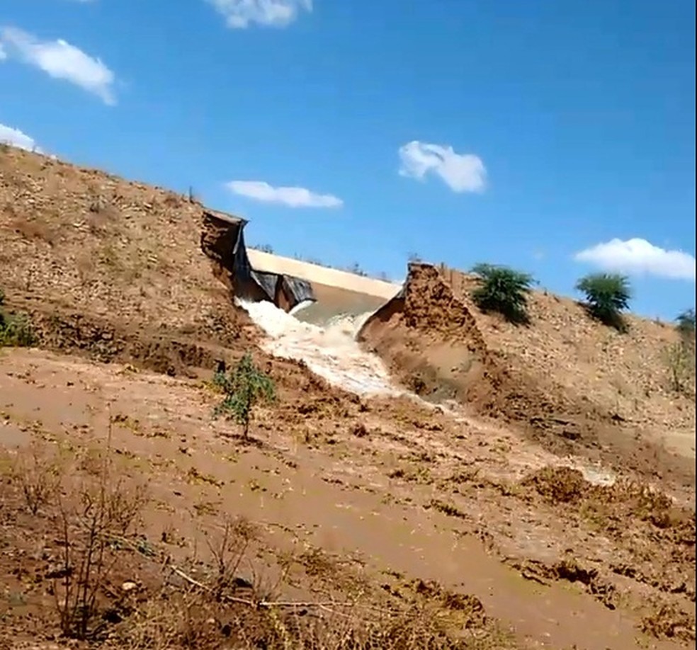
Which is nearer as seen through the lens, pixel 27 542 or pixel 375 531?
pixel 27 542

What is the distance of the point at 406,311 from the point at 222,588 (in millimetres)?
16988

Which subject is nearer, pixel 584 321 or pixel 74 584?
pixel 74 584

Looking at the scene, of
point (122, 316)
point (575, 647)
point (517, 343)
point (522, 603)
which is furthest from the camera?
point (517, 343)

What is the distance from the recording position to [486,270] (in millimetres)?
21469

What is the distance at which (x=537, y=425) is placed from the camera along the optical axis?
16.4m

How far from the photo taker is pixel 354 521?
7.36 meters

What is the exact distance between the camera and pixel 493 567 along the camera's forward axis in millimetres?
7059

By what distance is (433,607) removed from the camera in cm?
501

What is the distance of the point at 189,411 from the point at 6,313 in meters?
2.45

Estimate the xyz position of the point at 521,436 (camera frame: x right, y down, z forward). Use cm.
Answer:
(291, 187, 1574)

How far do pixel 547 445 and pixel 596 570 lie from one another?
7.99 m

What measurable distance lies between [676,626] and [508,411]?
12.3m

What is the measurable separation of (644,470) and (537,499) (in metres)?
1.65

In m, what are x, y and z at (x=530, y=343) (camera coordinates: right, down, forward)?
(3.86, 0.40, 19.89)

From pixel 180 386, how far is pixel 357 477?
10.0 ft

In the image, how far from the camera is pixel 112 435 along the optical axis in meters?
6.96

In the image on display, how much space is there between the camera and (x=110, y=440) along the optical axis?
6.68 meters

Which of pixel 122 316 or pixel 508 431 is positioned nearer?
pixel 122 316

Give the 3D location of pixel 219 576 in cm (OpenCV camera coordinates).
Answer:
(-56, 110, 412)

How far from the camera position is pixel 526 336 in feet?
66.5

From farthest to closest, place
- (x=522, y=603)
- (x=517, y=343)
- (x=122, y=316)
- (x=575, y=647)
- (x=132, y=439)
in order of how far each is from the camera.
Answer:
(x=517, y=343)
(x=122, y=316)
(x=132, y=439)
(x=522, y=603)
(x=575, y=647)

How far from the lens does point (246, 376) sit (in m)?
10.5
